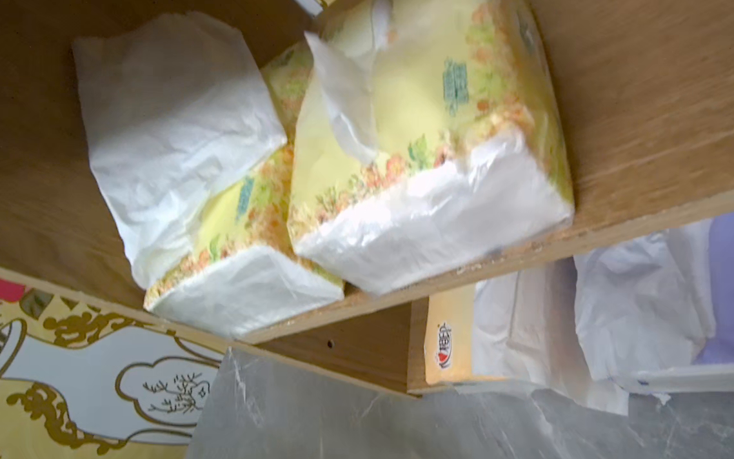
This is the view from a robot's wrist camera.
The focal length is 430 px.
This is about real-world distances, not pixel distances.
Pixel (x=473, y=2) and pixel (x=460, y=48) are twenty-two millimetres apart.
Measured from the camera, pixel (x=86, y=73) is two hundred thirty-seven millimetres away.
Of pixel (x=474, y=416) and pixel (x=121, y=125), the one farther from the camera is pixel (x=474, y=416).
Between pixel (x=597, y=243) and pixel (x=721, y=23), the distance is eighty-two millimetres.
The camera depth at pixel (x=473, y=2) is one hundred forty-nine millimetres.
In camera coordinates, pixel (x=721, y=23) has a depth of one hundred thirty-three millimetres.
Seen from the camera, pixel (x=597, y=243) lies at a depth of one hundred thirty-six millimetres.
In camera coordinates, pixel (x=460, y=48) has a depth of one hundred thirty-nine millimetres.
